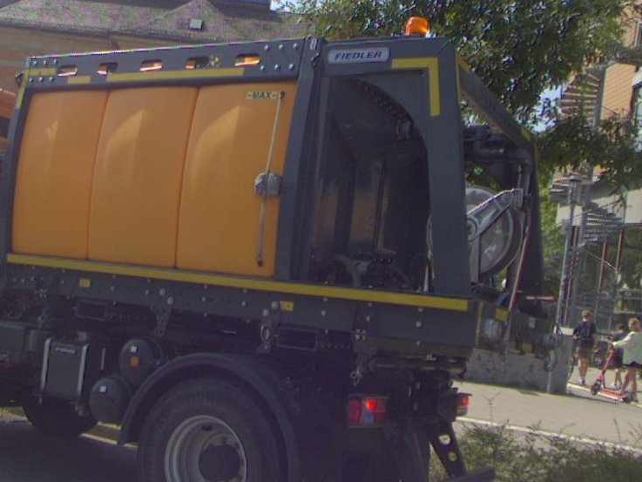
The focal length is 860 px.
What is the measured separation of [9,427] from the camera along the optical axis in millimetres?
8230

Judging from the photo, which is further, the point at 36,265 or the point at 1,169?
the point at 1,169

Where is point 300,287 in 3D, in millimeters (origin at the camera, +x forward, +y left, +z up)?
(5000, 132, -260)

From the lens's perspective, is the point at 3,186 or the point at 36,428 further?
the point at 36,428

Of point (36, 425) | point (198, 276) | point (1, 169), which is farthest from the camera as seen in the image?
point (36, 425)

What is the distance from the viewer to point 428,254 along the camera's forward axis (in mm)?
7051

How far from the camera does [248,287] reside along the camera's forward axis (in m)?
5.16

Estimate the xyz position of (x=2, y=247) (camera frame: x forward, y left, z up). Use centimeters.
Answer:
(712, 274, -5)

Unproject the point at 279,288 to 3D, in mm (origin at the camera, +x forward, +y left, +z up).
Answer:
(5066, 254, -266)

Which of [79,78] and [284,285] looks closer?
[284,285]

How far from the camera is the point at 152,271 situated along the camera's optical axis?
215 inches

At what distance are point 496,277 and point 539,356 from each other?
0.69 meters

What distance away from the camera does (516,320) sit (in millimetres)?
5112

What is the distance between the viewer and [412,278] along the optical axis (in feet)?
23.0

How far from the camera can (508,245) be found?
521 cm

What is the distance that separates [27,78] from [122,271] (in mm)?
1736

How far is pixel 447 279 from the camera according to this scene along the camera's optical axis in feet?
22.6

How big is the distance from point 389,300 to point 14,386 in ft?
13.2

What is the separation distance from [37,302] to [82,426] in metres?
1.33

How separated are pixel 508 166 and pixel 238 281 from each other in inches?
106

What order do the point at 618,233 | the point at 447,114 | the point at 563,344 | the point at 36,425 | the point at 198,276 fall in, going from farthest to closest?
1. the point at 618,233
2. the point at 36,425
3. the point at 563,344
4. the point at 198,276
5. the point at 447,114

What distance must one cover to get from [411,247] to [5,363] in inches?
131

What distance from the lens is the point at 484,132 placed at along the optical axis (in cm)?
647
